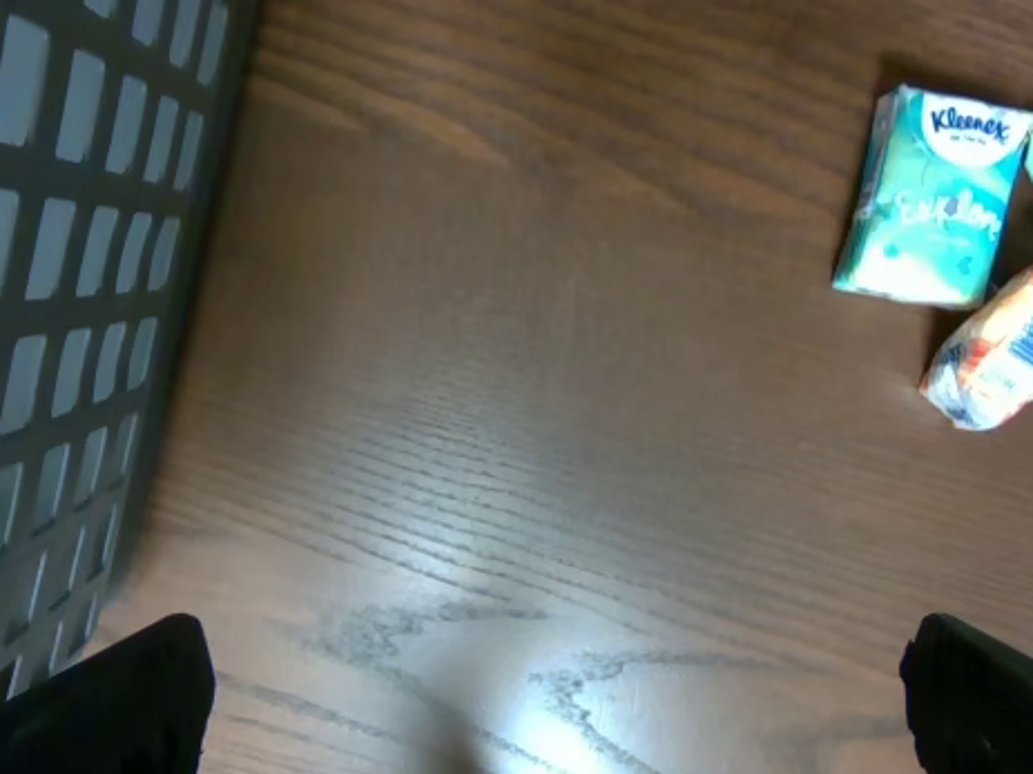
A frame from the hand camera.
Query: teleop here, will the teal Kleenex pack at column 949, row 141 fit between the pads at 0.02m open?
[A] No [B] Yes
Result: [A]
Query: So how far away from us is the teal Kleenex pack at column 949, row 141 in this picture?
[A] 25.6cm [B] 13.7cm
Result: [A]
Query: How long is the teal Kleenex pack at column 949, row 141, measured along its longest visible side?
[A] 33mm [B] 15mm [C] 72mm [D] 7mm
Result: [C]
